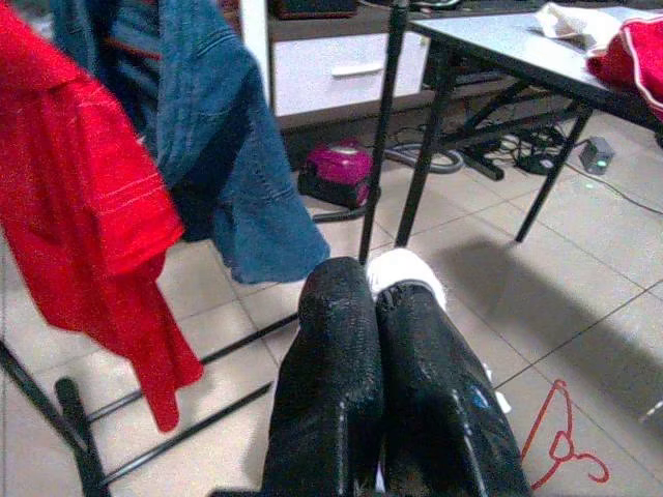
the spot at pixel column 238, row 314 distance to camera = 105.1 centimetres.
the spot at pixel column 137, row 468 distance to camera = 78.2 centimetres.
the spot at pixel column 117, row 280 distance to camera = 46.2 centimetres.
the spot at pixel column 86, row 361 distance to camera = 91.9 centimetres.
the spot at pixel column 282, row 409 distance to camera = 6.1 centimetres.
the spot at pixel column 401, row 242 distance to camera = 101.8 centimetres.
